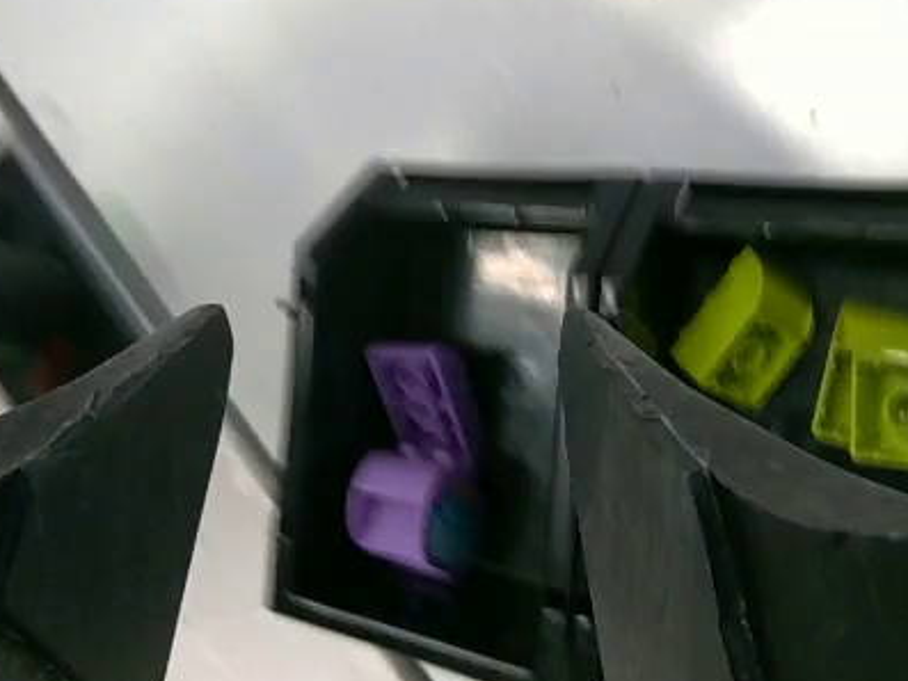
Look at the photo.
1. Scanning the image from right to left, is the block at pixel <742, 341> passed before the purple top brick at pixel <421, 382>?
yes
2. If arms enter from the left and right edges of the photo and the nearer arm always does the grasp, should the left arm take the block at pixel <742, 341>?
no
